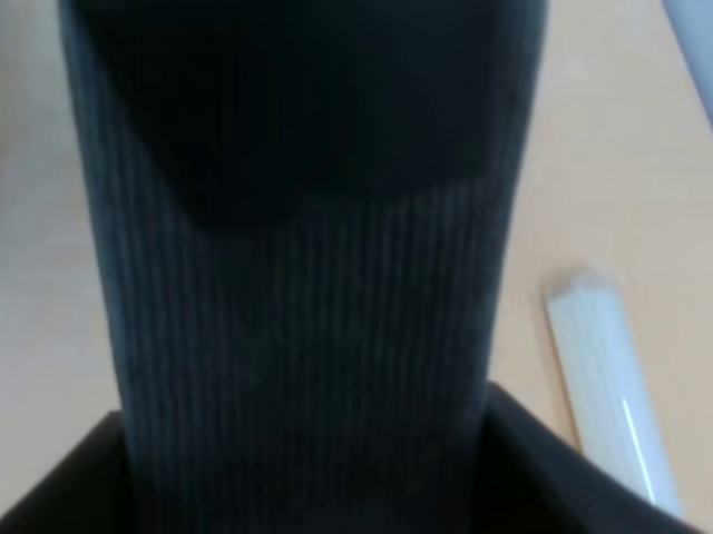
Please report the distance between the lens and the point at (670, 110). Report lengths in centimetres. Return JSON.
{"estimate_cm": 59.6}

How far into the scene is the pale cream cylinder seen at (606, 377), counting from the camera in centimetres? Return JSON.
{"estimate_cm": 47.0}

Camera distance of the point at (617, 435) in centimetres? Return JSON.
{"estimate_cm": 45.4}

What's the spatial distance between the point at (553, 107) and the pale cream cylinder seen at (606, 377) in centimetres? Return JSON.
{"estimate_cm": 22.6}

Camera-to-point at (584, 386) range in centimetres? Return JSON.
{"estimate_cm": 46.3}

